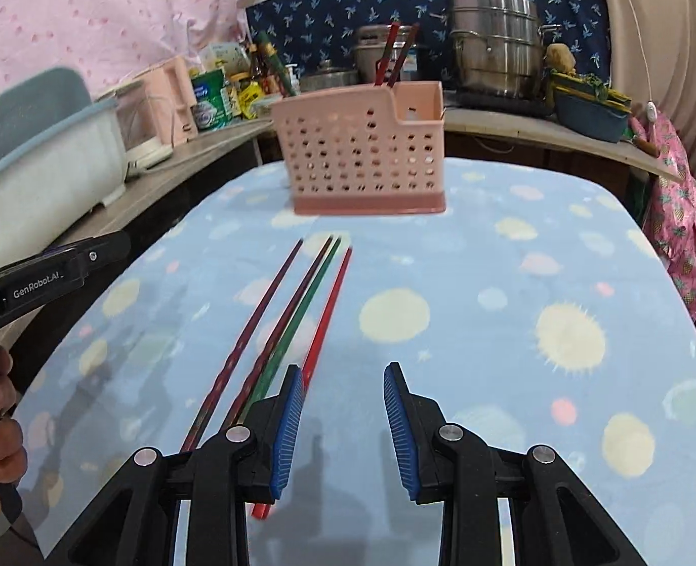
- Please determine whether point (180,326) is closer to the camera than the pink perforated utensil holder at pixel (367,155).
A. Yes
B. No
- A
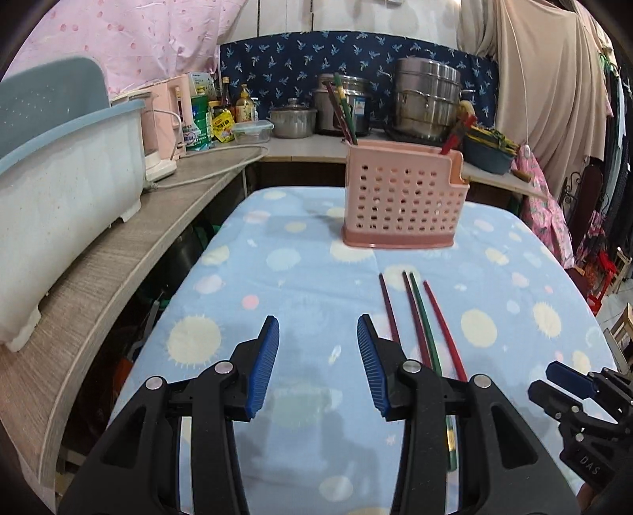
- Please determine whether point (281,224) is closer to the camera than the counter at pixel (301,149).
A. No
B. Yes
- B
